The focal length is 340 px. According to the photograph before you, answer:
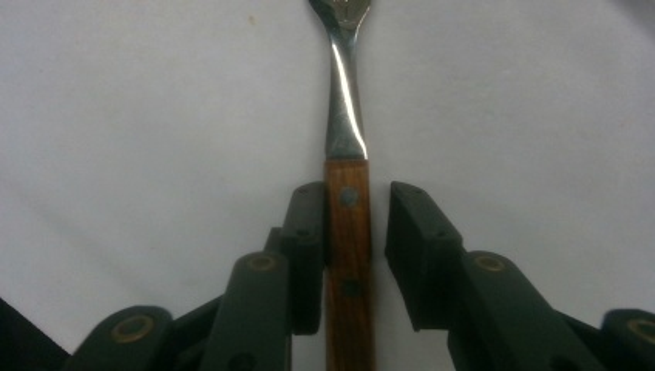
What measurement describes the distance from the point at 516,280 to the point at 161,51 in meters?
0.12

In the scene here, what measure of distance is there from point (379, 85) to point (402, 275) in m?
0.06

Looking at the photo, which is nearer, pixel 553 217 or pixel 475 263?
pixel 475 263

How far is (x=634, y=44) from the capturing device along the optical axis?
0.11 meters

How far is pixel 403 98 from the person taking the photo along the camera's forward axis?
112 mm

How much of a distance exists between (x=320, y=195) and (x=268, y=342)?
45mm

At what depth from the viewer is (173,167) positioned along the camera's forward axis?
11.4 cm

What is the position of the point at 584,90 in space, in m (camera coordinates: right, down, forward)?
(0.086, -0.032, 0.111)

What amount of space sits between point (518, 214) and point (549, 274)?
24 mm

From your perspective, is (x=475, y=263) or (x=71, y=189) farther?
(x=71, y=189)

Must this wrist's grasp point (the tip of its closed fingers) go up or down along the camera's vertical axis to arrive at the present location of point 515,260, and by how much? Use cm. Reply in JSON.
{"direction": "down", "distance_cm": 1.9}

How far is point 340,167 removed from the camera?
8.8 centimetres

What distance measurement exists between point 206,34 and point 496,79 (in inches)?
3.85

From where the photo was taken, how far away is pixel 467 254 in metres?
0.07

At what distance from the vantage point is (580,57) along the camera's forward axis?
0.362ft

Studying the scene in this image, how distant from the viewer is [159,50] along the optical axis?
0.366ft

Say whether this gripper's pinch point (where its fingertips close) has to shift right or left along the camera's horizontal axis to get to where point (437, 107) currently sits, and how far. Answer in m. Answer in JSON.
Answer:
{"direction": "right", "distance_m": 0.028}

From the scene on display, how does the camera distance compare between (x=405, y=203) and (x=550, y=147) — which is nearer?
(x=405, y=203)

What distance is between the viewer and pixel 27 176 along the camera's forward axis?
11.4 cm

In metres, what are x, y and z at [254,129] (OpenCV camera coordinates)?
(-0.024, -0.019, 0.113)

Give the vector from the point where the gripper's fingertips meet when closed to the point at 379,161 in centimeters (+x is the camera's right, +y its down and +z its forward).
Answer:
(0.9, -1.5, 0.0)

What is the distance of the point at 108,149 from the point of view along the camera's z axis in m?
0.11

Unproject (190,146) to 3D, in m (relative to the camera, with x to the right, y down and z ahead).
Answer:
(-0.046, -0.013, 0.113)

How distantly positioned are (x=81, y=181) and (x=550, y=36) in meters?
0.17

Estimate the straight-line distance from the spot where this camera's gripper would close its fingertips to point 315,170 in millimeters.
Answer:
17
